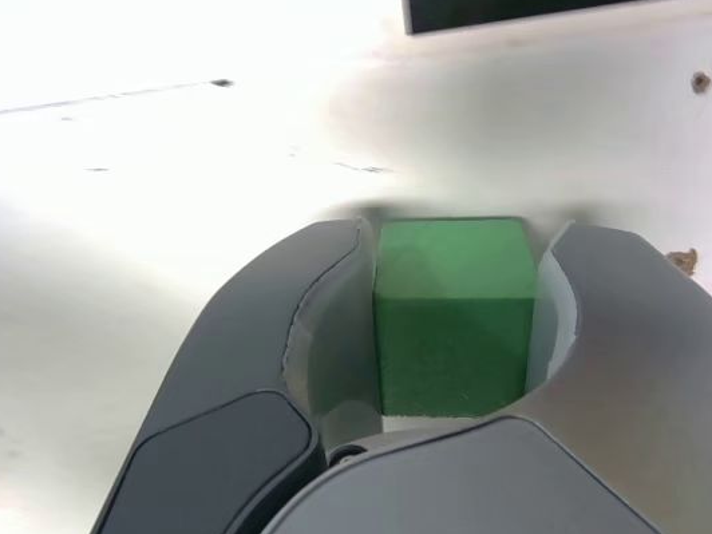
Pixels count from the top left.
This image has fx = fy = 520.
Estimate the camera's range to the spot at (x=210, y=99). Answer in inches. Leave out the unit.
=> 5.9
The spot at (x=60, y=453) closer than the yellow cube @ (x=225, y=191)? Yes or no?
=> no yellow cube in this image
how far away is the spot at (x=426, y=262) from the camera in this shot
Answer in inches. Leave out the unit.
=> 5.2
